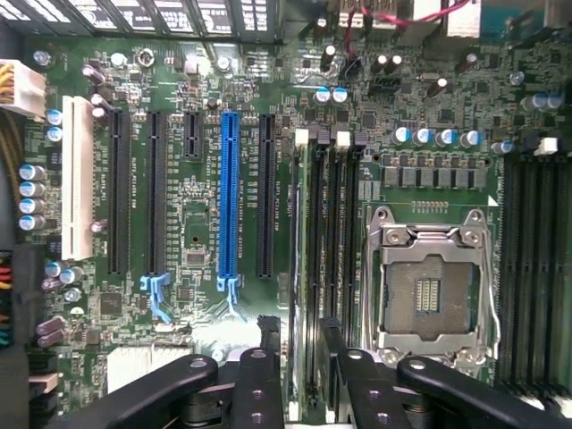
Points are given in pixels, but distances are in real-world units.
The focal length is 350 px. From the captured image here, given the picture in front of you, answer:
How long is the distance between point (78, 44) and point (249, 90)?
9.9 centimetres

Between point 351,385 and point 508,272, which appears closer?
point 351,385

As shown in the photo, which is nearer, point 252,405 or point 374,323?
point 252,405

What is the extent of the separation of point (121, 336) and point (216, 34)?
17.9 centimetres

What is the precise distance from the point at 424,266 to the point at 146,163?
6.67 inches

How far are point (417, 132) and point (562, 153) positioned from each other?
0.272 feet

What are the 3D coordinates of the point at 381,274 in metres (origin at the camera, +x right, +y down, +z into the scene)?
(0.055, 0.032, 0.202)

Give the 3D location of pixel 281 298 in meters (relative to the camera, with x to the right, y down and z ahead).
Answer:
(-0.002, 0.046, 0.204)

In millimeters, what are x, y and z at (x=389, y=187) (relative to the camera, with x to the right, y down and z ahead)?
(61, -18, 205)

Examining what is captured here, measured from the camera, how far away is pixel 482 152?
207 millimetres

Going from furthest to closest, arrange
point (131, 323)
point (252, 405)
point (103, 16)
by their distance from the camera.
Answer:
point (131, 323)
point (103, 16)
point (252, 405)

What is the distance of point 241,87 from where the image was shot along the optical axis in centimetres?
20.0

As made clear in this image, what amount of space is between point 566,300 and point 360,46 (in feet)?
0.639

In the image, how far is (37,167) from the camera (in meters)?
0.192

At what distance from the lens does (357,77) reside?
202mm

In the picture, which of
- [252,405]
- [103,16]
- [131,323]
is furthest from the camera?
[131,323]

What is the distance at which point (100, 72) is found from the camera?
193 mm

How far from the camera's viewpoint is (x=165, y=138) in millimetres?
196

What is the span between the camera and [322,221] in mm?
202

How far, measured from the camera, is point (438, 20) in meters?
0.175

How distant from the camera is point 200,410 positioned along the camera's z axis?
0.294 feet

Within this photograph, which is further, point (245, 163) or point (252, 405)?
point (245, 163)

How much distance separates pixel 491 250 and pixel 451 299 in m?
0.038
